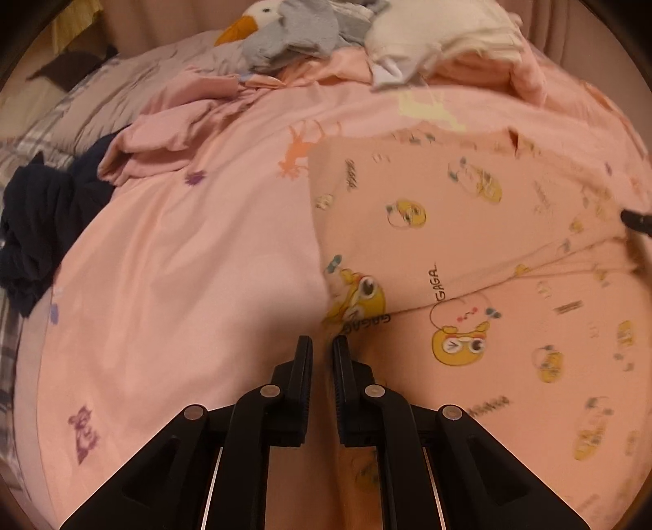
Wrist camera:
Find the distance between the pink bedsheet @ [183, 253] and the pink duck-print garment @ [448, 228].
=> Around 19.2 cm.
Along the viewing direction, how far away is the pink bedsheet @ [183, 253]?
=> 17.1 cm, roughly.
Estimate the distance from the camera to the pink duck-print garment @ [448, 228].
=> Around 15.2 cm.
